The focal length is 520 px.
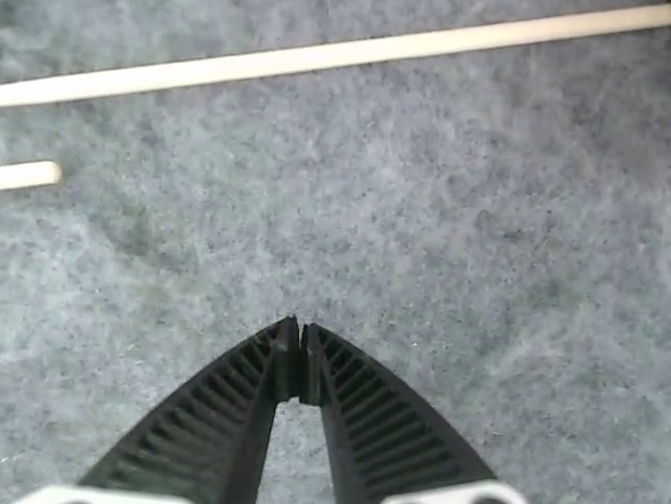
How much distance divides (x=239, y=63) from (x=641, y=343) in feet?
0.467

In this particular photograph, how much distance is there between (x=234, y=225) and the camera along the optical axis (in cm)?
14.1

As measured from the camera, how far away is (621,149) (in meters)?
0.152

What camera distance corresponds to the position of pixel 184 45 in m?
0.135

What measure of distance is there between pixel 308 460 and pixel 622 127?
13.1cm

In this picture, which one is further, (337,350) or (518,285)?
(518,285)

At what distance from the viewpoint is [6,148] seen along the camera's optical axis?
13.3 centimetres

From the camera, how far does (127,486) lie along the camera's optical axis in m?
0.078

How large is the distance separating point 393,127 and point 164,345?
0.087 metres

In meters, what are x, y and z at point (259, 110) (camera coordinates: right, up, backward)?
(-0.020, 0.038, -0.139)

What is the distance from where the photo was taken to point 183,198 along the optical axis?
0.457 feet

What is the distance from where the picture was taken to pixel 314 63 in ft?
0.454

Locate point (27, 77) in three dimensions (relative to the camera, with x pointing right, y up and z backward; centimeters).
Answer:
(-7.9, 4.5, -13.2)

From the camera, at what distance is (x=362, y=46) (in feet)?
0.458

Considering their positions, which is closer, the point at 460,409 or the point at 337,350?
the point at 337,350

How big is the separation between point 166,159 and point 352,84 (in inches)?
2.13

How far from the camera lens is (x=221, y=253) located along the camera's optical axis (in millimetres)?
142

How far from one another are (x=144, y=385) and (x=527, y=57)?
0.140 meters

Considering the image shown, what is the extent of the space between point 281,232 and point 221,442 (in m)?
0.066

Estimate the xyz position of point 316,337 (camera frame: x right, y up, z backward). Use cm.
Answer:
(-0.4, -2.0, -12.3)
